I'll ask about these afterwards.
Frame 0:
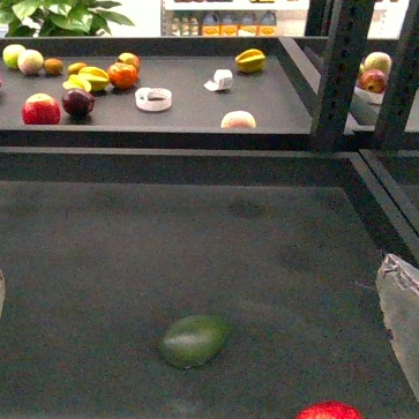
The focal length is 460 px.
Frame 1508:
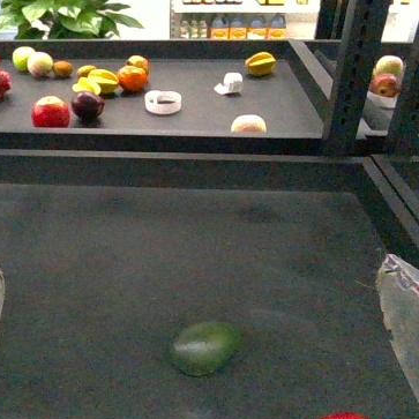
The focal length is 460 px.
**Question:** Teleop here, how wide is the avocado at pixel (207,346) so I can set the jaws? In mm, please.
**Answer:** 64

